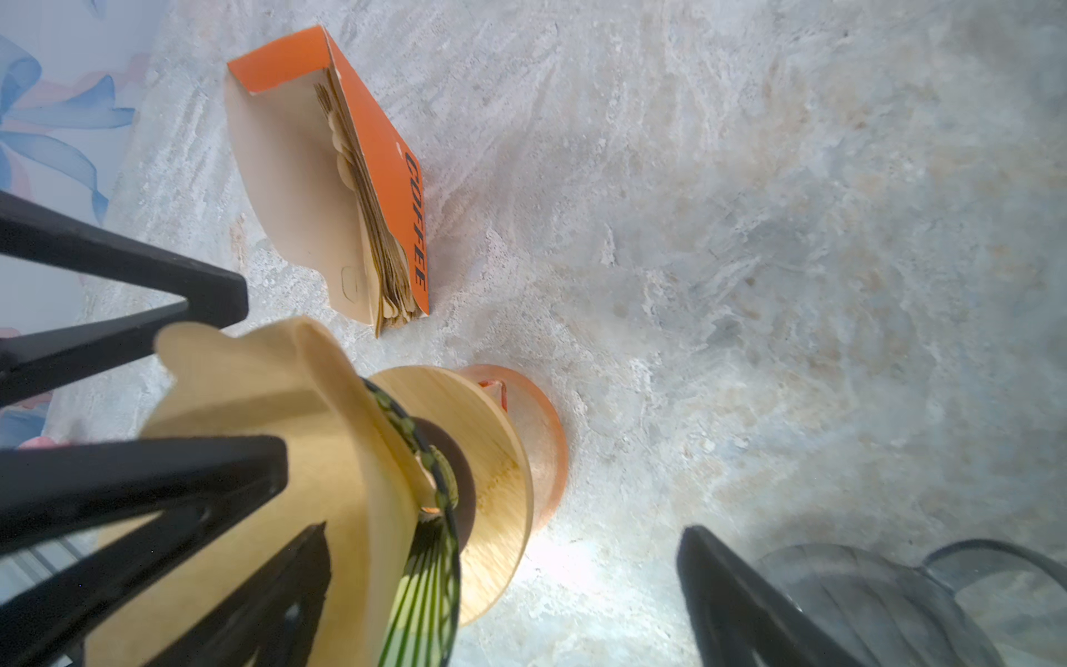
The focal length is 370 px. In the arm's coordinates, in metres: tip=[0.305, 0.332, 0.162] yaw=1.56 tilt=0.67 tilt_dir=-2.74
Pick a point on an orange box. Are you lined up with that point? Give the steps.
Orange box: pixel (309, 212)
Going straight down, the gripper lands at: (574, 452)
Error right in the image: about -0.148 m
Error up in the image: about 0.138 m
Image right, in the arm's axes = (cos(yaw), sin(yaw)) = (cos(1.56), sin(1.56)) = (0.011, 1.000)
Image up, in the arm's axes = (-sin(yaw), cos(yaw)) = (-1.000, 0.011)
Move = error right * image right + error up * image up = -0.148 * (0.011, 1.000) + 0.138 * (-1.000, 0.011) = (-0.140, -0.146) m
New position = tip + move = (0.305, 0.332) + (-0.140, -0.146) = (0.165, 0.186) m
Distance to move = sqrt((-0.140)^2 + (-0.146)^2) = 0.202 m
Lined up (within 0.02 m)? 0.202 >= 0.02, so no
